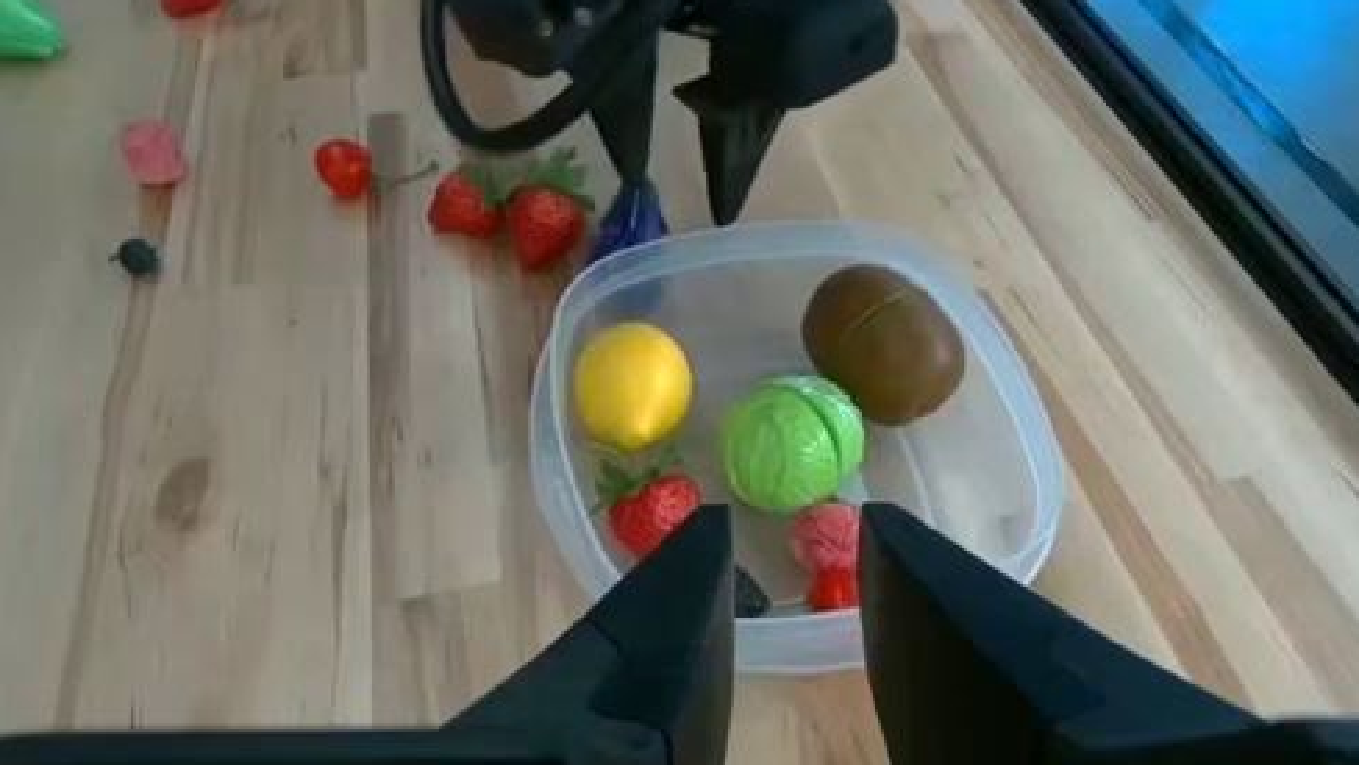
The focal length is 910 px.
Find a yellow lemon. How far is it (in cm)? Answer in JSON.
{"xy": [635, 379], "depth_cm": 31.1}
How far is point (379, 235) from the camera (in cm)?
41.5
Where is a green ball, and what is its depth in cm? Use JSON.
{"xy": [796, 435], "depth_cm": 30.6}
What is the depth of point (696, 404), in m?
0.361
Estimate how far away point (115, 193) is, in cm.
41.9
